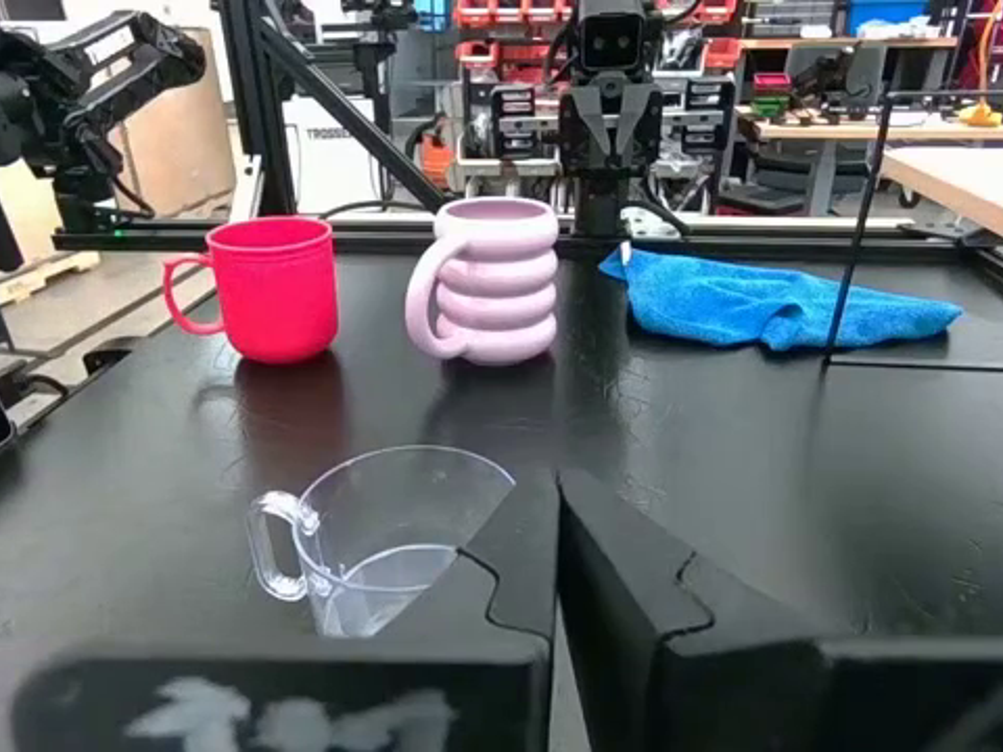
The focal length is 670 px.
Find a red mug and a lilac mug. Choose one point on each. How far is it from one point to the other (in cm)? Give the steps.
Red mug: pixel (270, 253), depth ≈ 44.8 cm
Lilac mug: pixel (490, 260), depth ≈ 44.8 cm
Difference across the image ≈ 14.7 cm
Depth difference = 44.8 - 44.8 = 0.0 cm
Straight-line distance = √(difference across the image² + depth difference²) = √(14.7² + 0.0²) = 14.7 cm
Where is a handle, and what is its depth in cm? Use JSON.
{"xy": [187, 324], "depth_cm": 49.2}
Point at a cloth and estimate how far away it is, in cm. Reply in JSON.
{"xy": [707, 301], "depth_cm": 54.4}
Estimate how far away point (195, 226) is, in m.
0.797
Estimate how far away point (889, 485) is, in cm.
35.1
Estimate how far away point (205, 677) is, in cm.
3.3
